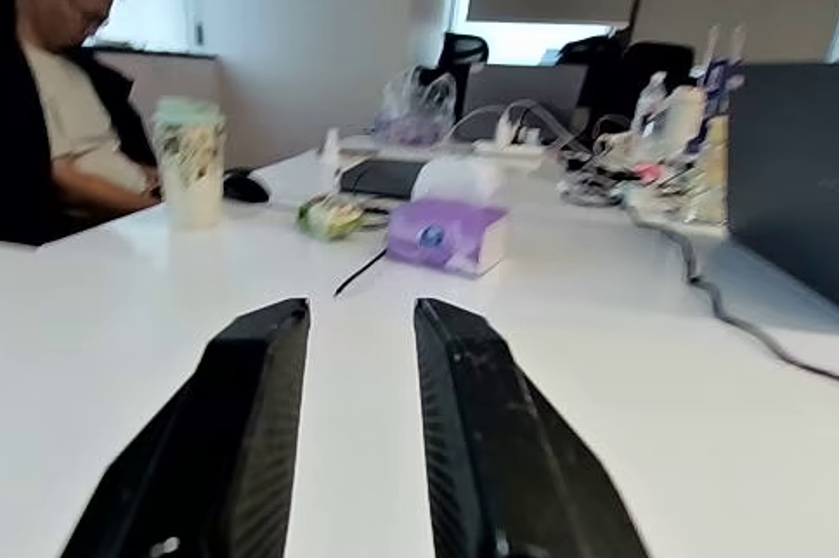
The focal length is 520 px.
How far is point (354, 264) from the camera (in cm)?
60.3
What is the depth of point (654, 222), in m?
0.819
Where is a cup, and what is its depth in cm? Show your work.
Position in the image: (188, 162)
Edges: (158, 162), (222, 162)
Span in the image = 222 - 158 = 64 px
Actual span ≈ 7.7 cm
Distance = focal length × actual span / span in the image = 520 × 7.7 / 64 = 62.6 cm
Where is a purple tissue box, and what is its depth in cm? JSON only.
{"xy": [449, 233], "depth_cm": 57.4}
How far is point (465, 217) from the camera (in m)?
0.573
